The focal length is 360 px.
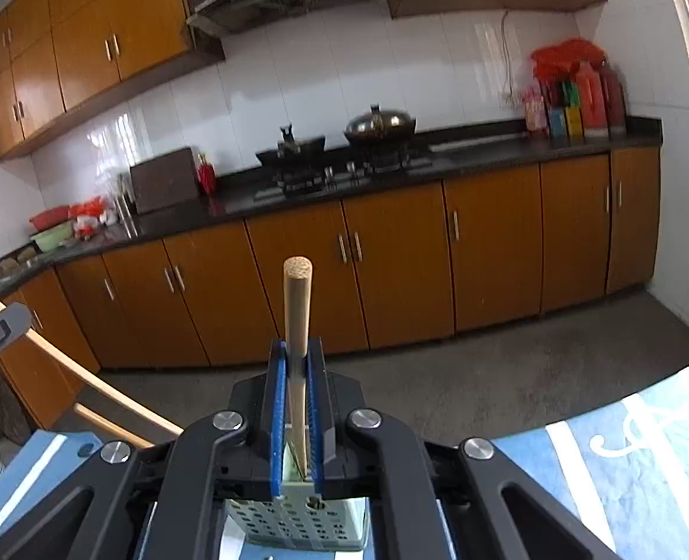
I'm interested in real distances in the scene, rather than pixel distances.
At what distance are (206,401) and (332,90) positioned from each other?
1.587 metres

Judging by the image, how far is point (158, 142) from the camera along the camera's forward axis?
1742 millimetres

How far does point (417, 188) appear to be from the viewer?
1263 mm

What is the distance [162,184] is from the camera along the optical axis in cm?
176.4

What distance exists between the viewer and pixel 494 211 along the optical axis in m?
1.284

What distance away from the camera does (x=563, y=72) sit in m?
1.317

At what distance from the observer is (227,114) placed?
167.9cm

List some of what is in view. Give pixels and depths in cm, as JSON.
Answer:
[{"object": "green basket", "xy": [298, 523], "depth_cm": 27.9}]

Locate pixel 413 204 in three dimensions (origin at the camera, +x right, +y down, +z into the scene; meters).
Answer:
(0.252, -0.268, 1.288)

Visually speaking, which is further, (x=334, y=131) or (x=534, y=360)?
(x=334, y=131)

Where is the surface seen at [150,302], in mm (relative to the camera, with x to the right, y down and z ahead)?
(-883, 115, 1500)

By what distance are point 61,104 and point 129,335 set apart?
1286 mm

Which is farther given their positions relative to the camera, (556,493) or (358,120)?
(358,120)

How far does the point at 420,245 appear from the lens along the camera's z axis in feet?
4.439

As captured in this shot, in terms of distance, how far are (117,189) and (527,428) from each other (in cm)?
230.4

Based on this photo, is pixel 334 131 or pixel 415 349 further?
pixel 334 131

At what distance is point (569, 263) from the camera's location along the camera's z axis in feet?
4.472

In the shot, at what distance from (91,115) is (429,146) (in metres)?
1.912
